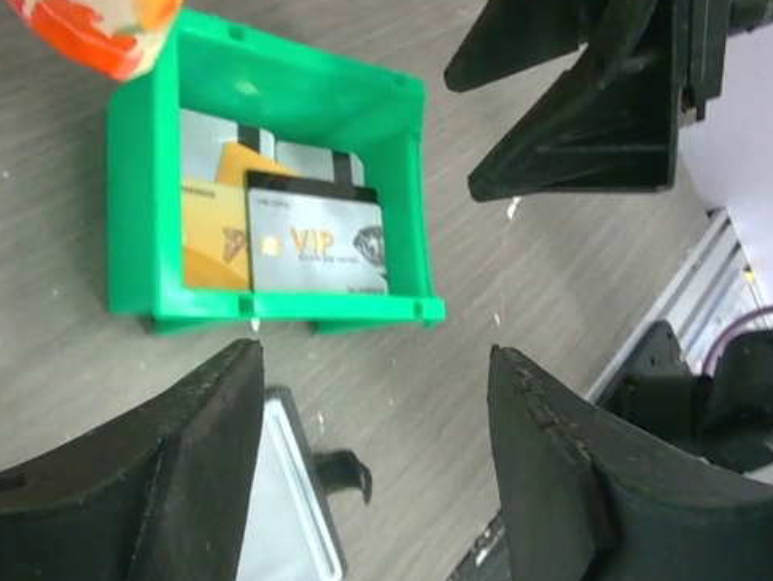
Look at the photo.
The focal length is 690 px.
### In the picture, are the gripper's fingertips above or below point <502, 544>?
above

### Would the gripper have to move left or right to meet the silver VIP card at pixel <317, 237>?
left

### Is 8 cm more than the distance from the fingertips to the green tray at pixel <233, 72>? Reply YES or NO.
NO

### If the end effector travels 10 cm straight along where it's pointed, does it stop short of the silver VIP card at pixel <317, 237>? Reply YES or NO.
YES

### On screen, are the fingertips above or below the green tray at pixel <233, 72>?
below

